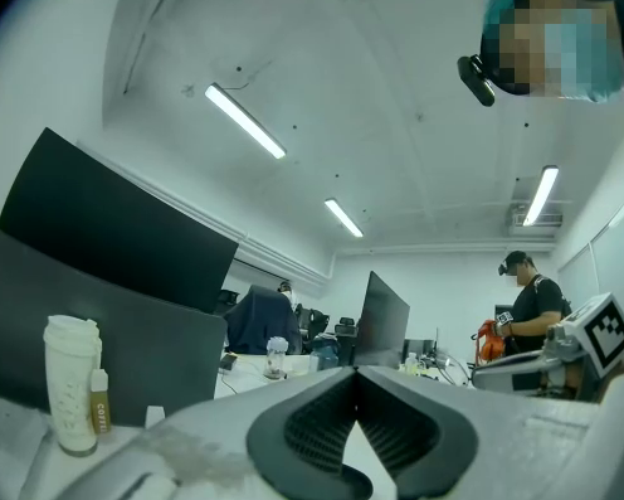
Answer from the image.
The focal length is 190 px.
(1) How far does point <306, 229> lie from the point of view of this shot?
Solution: 15.4 ft
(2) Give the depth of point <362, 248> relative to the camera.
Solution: 14.2 ft
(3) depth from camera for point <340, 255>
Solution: 15.7 ft
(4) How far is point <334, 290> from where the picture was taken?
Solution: 14.3 ft
